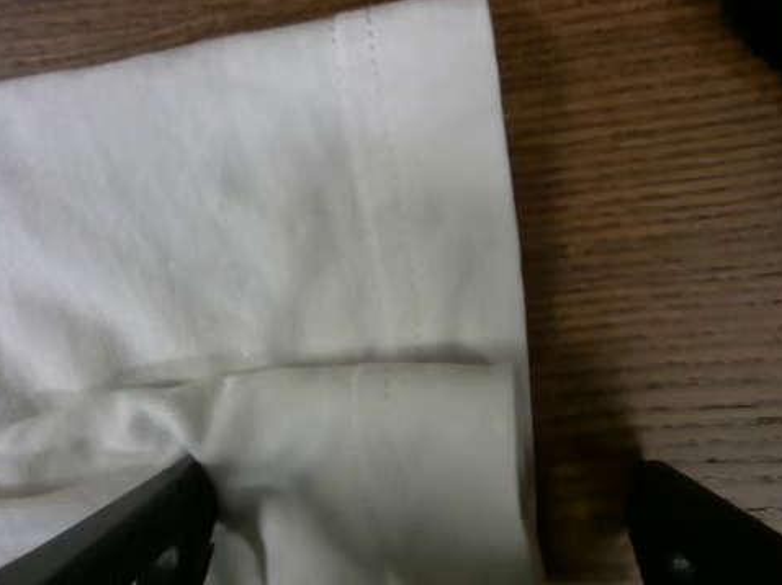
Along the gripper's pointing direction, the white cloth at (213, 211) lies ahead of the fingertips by 0.9 inches.
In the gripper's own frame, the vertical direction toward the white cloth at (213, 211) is up.
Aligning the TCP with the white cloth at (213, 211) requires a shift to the left.
